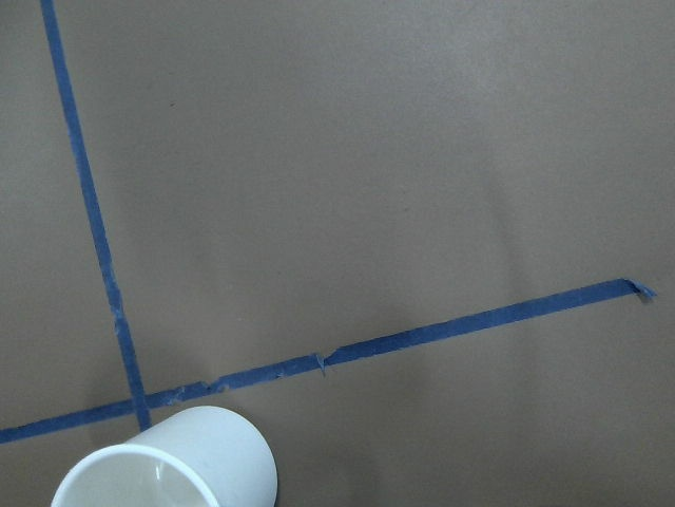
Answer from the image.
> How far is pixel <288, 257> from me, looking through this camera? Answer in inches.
About 12.1 inches
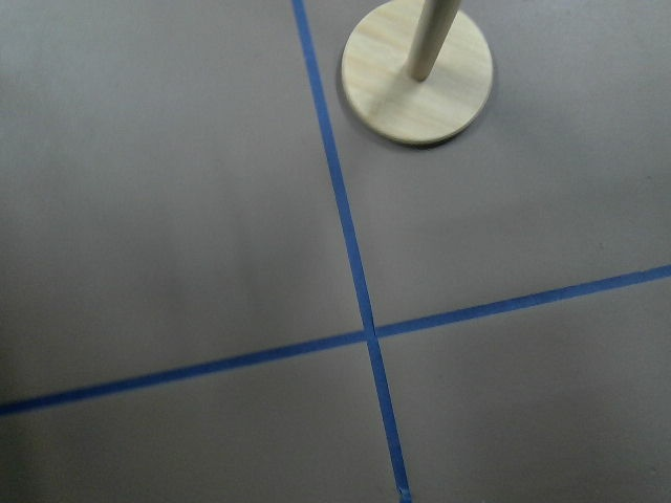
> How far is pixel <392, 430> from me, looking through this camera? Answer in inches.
About 15.8 inches
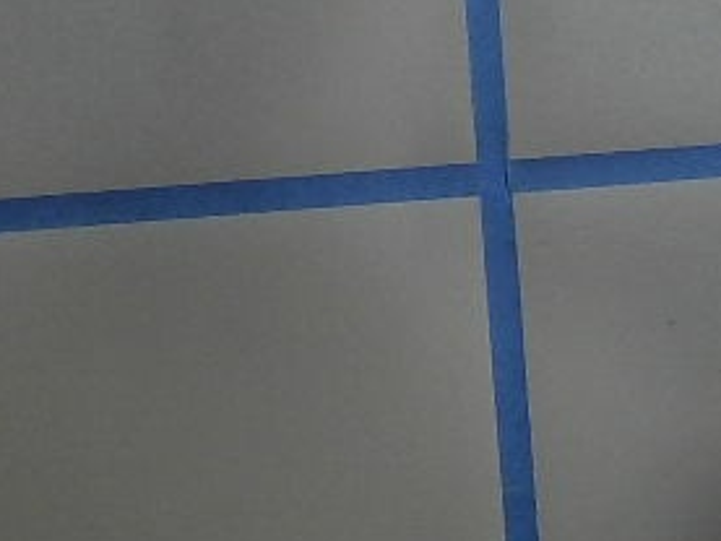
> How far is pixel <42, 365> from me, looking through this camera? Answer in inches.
About 14.3 inches
